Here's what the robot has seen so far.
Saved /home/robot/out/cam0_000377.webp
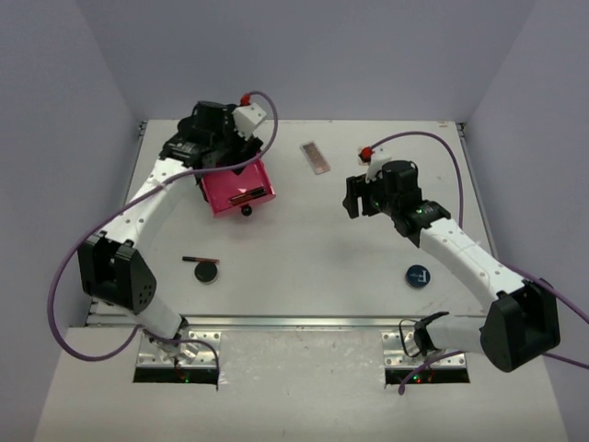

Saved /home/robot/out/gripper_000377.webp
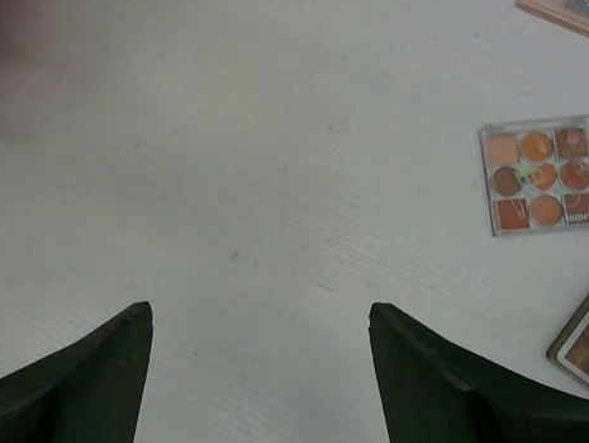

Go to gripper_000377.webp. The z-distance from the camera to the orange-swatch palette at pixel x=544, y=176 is 321 millimeters.
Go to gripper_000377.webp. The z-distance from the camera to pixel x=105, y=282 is 322 millimeters.
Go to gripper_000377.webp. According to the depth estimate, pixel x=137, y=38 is 349 millimeters from the camera.
